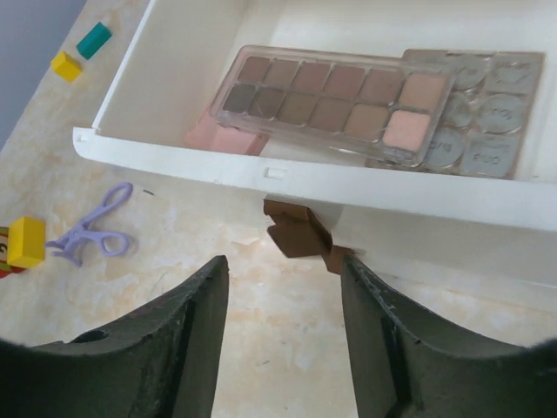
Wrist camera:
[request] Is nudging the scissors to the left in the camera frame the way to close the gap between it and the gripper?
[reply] no
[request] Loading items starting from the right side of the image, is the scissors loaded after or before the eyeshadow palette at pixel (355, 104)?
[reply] after
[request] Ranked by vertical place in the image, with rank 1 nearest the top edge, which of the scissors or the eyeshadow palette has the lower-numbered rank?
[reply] the eyeshadow palette
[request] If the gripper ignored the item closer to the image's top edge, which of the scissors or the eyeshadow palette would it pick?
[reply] the scissors
